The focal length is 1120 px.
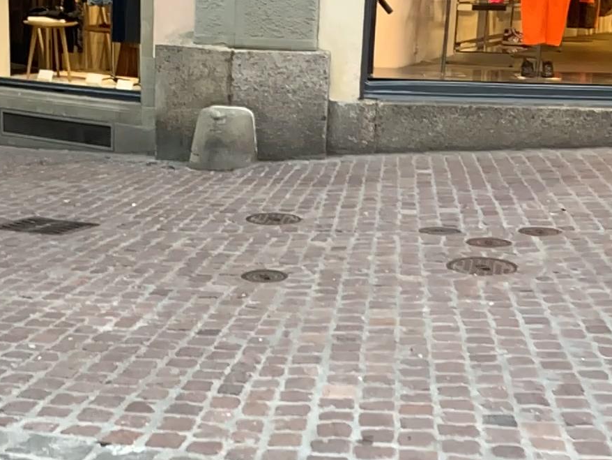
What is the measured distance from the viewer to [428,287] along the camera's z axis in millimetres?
4614

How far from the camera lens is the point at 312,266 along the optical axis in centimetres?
496

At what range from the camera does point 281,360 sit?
3701 mm

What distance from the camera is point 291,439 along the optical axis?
3.07 meters

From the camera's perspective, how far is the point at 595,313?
4222 mm

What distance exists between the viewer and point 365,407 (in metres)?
3.29

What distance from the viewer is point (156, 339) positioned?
12.8ft
